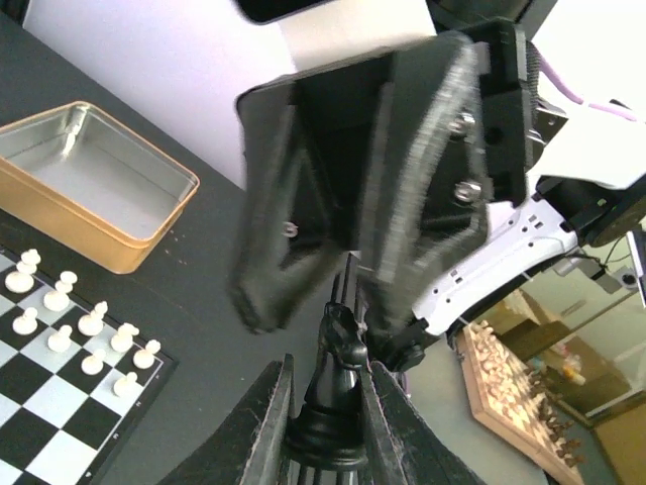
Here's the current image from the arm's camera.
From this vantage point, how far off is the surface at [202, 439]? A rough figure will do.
The surface at [202, 439] sits about 37 centimetres away.

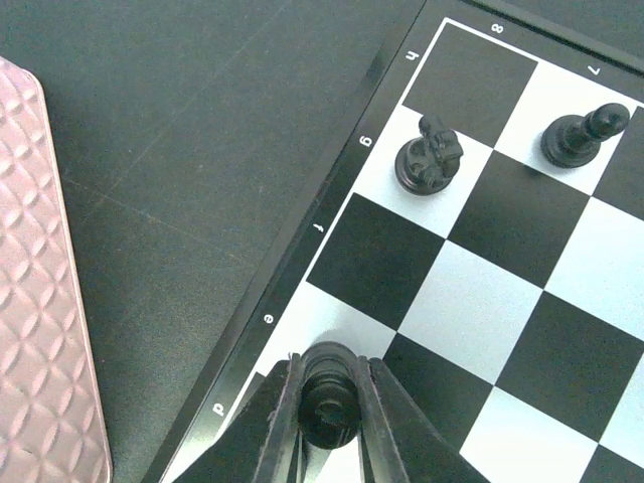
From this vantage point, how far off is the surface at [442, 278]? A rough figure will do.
The surface at [442, 278] sits about 12 centimetres away.

